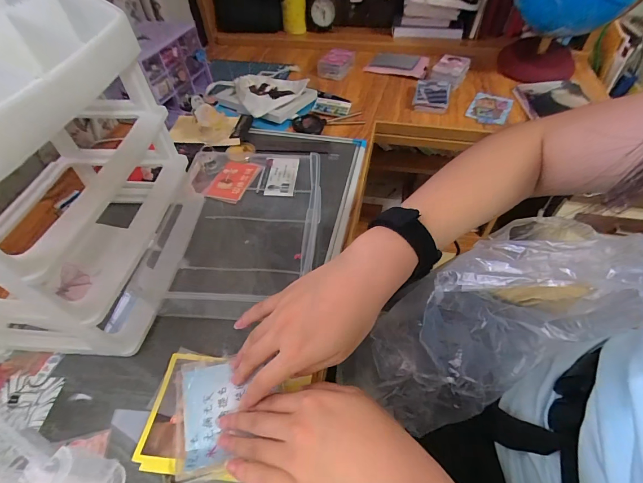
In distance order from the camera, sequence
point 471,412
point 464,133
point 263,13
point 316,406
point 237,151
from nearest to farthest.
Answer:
point 316,406 → point 471,412 → point 237,151 → point 464,133 → point 263,13

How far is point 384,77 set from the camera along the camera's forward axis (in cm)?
72.5

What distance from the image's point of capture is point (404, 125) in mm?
612

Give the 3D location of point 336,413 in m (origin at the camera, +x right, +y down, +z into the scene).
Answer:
(0.010, 0.121, 0.227)

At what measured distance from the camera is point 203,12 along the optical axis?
2.712 ft

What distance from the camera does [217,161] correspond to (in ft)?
1.648

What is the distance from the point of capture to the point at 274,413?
253 millimetres

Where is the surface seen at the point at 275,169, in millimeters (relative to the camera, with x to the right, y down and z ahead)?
(-71, -111, 496)

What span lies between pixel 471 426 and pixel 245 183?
0.410 metres

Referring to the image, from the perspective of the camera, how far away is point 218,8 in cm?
85.1

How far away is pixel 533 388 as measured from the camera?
328 millimetres

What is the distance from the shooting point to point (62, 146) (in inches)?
16.10

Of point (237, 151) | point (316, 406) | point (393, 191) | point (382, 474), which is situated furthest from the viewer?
point (393, 191)

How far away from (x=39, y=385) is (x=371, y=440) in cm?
31.7

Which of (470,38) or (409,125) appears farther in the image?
(470,38)

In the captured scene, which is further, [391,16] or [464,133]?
[391,16]

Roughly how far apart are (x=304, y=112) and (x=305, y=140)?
0.340 ft

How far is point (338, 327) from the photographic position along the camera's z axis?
23.4 cm

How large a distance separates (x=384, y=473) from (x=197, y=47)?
0.726m

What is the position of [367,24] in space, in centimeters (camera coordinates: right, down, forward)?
(12.2, -57.6, 85.7)

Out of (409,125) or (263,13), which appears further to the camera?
(263,13)

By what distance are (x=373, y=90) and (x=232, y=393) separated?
0.638m

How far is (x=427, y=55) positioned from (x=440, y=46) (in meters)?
0.043
